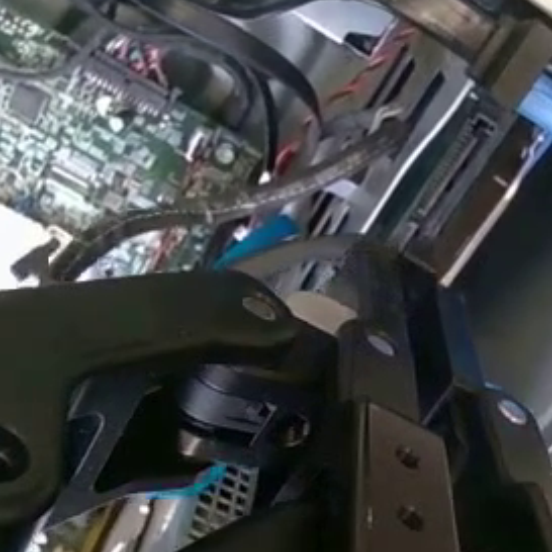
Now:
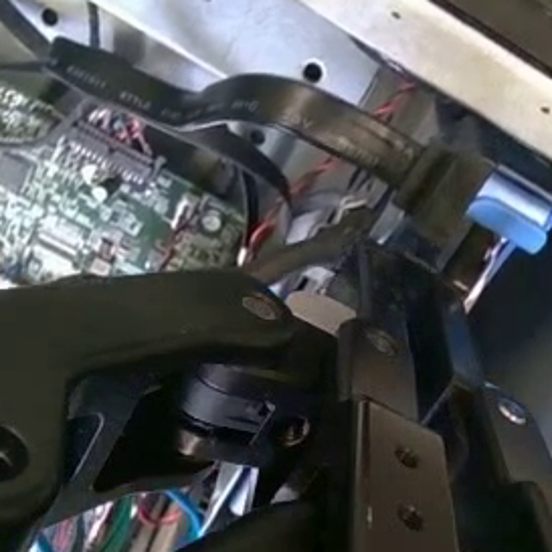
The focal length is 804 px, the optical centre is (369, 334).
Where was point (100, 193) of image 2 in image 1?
[116, 123]
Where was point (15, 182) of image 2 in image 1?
[28, 114]
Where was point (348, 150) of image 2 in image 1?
[430, 24]
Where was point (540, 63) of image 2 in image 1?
out of view
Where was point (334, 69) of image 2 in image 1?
out of view
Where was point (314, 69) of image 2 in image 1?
out of view
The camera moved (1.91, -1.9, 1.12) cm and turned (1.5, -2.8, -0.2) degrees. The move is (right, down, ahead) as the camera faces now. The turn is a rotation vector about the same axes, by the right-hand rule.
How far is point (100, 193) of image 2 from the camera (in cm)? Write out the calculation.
Match in image 1: (116, 123)
Lens distortion: small
With the camera's turn undone = (116, 123) rotated by (-1.5, 2.8, 0.2) degrees = (161, 147)
Shift in x = 161 - 100 = 61 px
Pixels from centre = 161 - 369 = -208 px
Depth = (focal length * move right - pixels from centre * move ahead) / shift = (804 * 1.91 - (-208) * 1.12) / 61 = (1535.64 - (-232.96)) / 61 = 1768.6 / 61 = 29.0 cm
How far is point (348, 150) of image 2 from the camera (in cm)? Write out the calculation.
Match in image 1: (430, 24)
Lens distortion: small
With the camera's turn undone = (430, 24) rotated by (-1.5, 2.8, 0.2) degrees = (470, 47)
Shift in x = 470 - 348 = 122 px
Pixels from centre = 470 - 369 = 101 px
Depth = (focal length * move right - pixels from centre * move ahead) / shift = (804 * 1.91 - 101 * 1.12) / 122 = (1535.64 - 113.12) / 122 = 1422.52 / 122 = 11.7 cm
